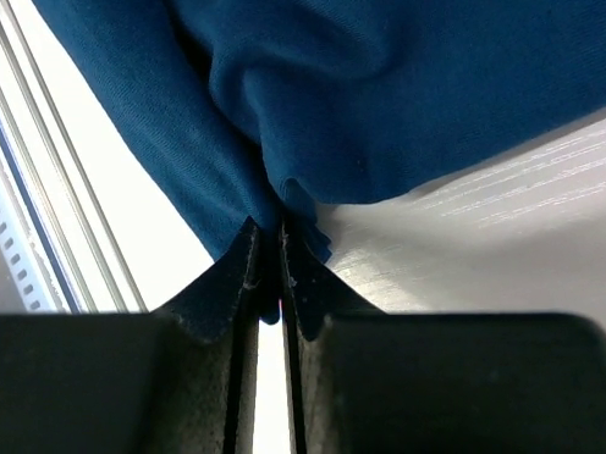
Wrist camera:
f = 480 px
Query: Tell me if the tool tip is pointed at the navy cloth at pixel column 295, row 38 with no more than 0.04 metres of miss.
(A) Yes
(B) No
Result: B
Query: 0.04 metres forward along the gripper axis — would that still leave it short of the navy cloth?
(A) No
(B) Yes
Result: A
